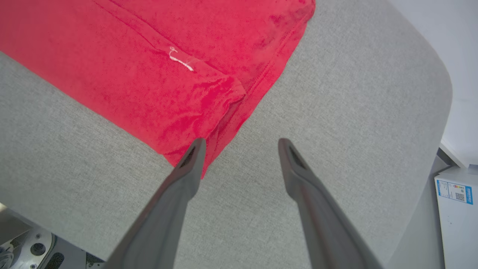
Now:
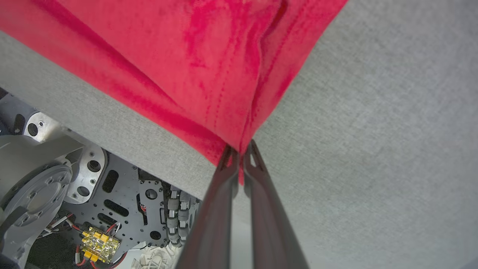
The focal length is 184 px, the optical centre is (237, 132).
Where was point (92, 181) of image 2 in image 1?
[33, 265]
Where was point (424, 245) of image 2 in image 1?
out of view
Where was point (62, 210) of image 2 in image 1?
out of view
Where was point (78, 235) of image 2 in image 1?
out of view
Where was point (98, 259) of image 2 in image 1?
out of view
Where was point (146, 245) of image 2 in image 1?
out of view
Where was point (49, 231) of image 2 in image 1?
out of view
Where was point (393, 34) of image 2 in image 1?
[272, 180]
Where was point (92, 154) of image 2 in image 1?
[38, 236]
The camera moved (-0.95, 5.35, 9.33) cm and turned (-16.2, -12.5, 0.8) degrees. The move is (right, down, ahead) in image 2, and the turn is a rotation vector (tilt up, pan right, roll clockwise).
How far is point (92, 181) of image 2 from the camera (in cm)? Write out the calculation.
In image 1: (33, 265)
Lens distortion: too large to triangulate
Estimated depth ≈ 37.7 cm
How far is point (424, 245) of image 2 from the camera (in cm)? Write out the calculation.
In image 1: out of view, so can't triangulate
Estimated depth ≈ 16.6 cm
